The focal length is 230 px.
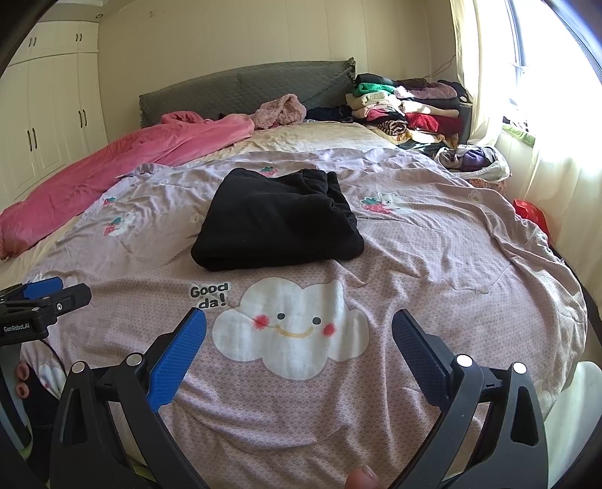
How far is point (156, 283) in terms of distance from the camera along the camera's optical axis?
23.8 centimetres

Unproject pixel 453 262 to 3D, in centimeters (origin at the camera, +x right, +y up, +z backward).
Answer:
(19.7, -1.9, -24.7)

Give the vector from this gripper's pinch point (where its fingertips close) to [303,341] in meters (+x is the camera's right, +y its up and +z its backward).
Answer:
(0.003, -0.045, -0.061)

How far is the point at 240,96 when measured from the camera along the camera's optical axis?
173.2cm

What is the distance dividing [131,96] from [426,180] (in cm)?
292.9

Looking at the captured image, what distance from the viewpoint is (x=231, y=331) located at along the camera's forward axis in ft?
0.661

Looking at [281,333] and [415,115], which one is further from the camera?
[415,115]

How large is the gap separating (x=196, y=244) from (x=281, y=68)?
2153 mm

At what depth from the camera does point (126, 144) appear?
0.937 m

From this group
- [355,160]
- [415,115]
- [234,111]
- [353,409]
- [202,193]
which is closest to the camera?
[353,409]

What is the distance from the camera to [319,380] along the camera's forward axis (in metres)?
0.162

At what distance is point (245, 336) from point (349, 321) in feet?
0.315

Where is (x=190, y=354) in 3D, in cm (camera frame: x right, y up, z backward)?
(-5.0, -4.8, -8.9)

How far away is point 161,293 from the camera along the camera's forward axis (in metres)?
0.234

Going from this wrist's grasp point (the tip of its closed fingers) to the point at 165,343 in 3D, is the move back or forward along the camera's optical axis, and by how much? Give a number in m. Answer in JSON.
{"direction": "back", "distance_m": 0.054}

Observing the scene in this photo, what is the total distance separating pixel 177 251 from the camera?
0.309 meters

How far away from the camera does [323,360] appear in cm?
17.5

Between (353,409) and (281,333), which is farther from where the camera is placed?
(281,333)

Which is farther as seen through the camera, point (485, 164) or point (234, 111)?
point (234, 111)

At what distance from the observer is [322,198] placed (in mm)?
254

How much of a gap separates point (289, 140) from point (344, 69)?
1.370 m

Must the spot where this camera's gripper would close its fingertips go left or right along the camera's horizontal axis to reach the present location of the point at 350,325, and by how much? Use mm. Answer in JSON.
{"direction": "right", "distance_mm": 45}

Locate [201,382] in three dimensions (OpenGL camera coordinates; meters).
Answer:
(-0.084, -0.115, -0.160)

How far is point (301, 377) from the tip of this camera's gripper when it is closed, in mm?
77

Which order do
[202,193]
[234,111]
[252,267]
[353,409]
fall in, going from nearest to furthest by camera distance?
[353,409] < [252,267] < [202,193] < [234,111]

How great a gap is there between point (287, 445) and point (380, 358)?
10.1 cm

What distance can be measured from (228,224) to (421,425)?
0.276 metres
